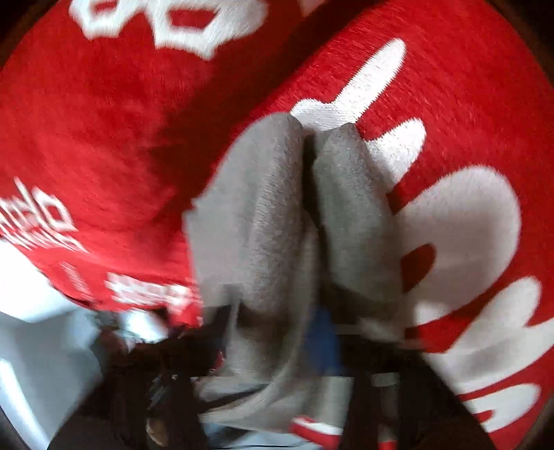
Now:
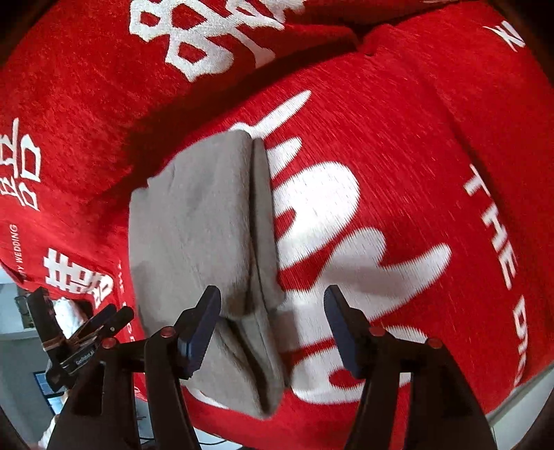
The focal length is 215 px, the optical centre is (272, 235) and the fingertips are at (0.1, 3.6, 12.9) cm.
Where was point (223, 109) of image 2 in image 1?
[275, 83]
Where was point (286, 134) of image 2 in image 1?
[394, 113]
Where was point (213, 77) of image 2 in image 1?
[242, 42]
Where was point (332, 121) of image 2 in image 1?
[461, 91]
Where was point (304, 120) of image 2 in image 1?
[415, 88]
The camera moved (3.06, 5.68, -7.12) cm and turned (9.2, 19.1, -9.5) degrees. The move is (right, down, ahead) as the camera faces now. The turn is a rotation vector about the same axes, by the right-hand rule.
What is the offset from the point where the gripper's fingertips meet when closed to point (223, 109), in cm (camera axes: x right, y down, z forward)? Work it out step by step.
In image 1: (275, 83)
Lens distortion: too large to triangulate
Estimated depth ≈ 24.7 cm
Right of the camera ≈ -6.7 cm
Down from the camera ≈ -17.1 cm
Offset = (right, down, depth) − fingertips = (-6.7, -17.1, 24.7) − (0.1, 3.6, 12.9) = (-6.8, -20.7, 11.8) cm
Is that point where the fingertips would close? no
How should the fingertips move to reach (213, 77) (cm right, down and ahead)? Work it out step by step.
In image 1: (242, 42)
Lens distortion: too large to triangulate
Estimated depth ≈ 18.3 cm
Right of the camera ≈ -6.6 cm
Down from the camera ≈ -17.6 cm
Offset = (right, down, depth) − fingertips = (-6.6, -17.6, 18.3) − (0.1, 3.6, 12.9) = (-6.7, -21.2, 5.4) cm
Is that point where the fingertips would close? no
